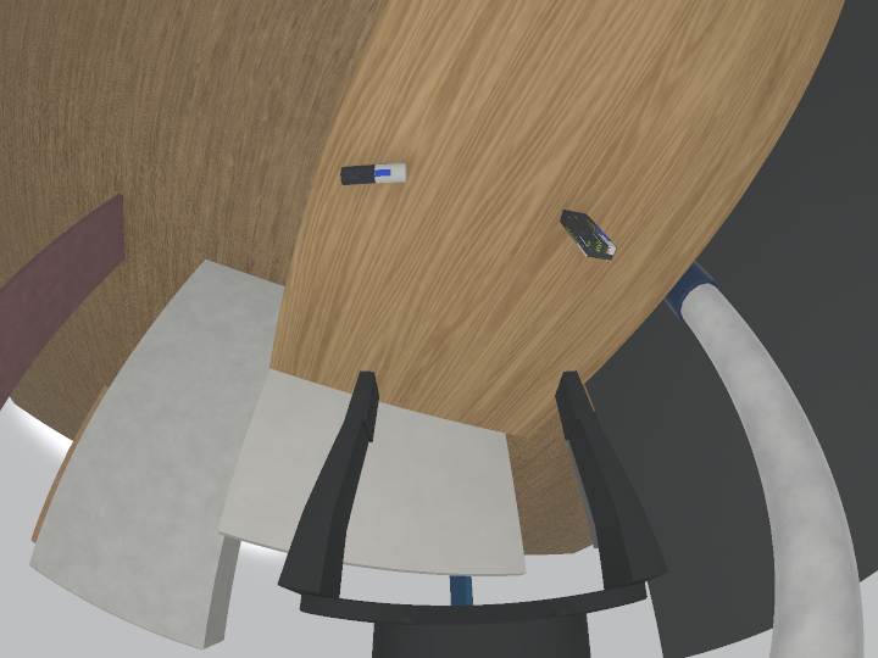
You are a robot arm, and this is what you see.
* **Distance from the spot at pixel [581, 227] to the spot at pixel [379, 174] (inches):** 8.8
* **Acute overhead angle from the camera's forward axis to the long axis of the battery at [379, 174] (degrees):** 88
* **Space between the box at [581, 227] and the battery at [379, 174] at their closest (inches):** 7.4
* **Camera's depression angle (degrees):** 50
